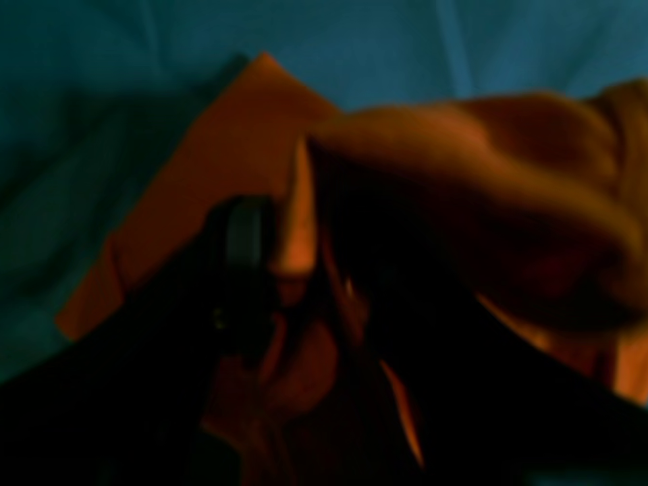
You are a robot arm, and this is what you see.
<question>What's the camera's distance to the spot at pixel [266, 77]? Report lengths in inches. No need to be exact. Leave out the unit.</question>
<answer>6</answer>
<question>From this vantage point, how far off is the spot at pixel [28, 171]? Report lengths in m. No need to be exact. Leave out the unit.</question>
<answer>0.16</answer>
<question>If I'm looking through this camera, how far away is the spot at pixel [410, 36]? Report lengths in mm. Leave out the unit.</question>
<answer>167</answer>
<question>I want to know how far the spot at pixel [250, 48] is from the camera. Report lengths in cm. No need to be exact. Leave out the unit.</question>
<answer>16</answer>
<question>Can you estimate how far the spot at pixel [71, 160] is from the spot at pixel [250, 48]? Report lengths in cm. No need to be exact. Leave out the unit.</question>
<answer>9</answer>
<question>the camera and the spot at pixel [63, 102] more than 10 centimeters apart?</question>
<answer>Yes</answer>
